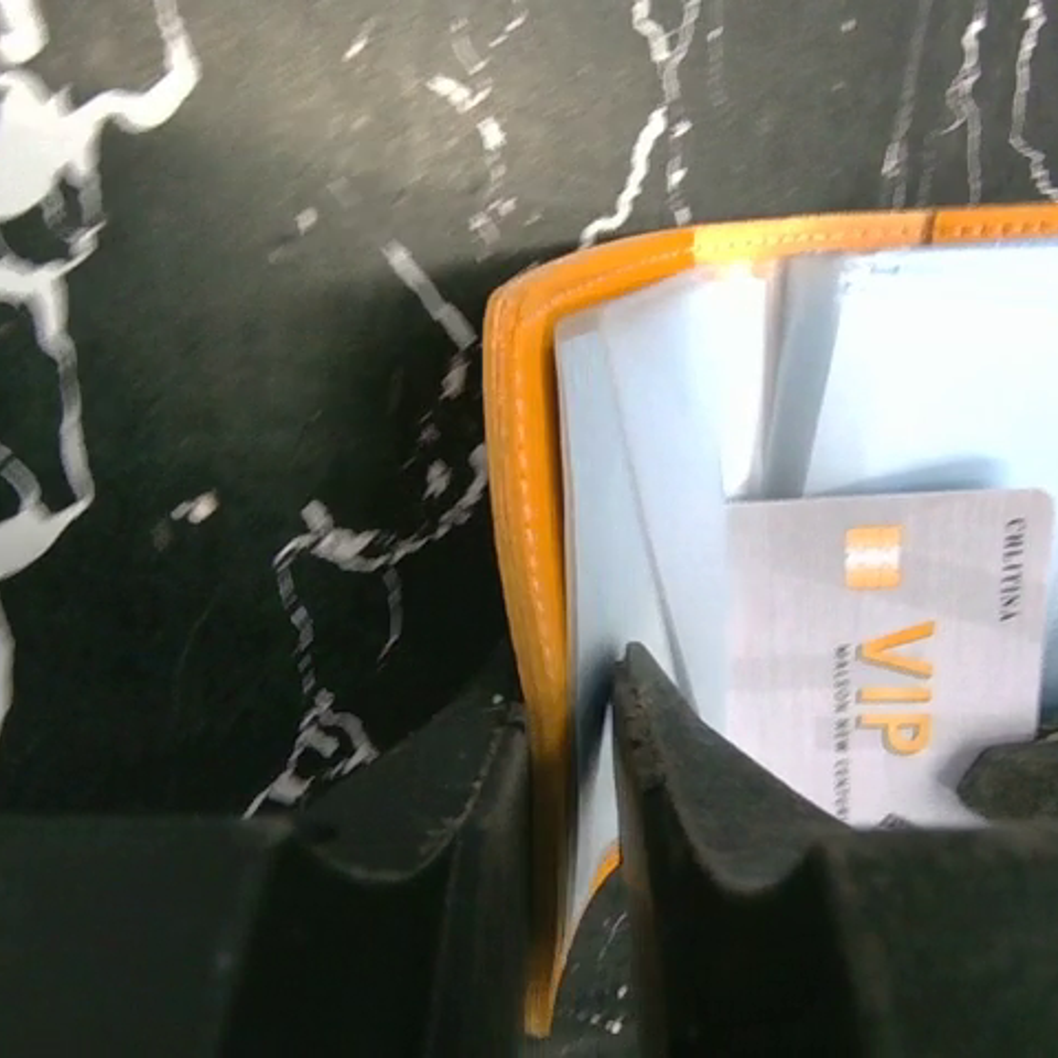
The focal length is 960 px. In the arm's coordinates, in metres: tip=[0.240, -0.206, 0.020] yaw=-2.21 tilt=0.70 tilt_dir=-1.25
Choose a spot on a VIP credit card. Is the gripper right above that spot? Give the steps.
VIP credit card: pixel (889, 585)
Where the gripper would land: (559, 638)
Error right in the image ≈ 0.048 m
Error up in the image ≈ 0.009 m
Image right, in the arm's axes = (cos(yaw), sin(yaw)) = (cos(-2.21), sin(-2.21)) = (-0.597, -0.803)
Image up, in the arm's axes = (-sin(yaw), cos(yaw)) = (0.803, -0.597)
Move = error right × image right + error up × image up = 0.048 × (-0.597, -0.803) + 0.009 × (0.803, -0.597) = (-0.021, -0.044) m
New position = tip + move = (0.240, -0.206) + (-0.021, -0.044) = (0.219, -0.250) m
Distance to move = √((-0.021)² + (-0.044)²) = 0.049 m
Lined up (within 0.02 m)? 0.049 ≥ 0.02, so no
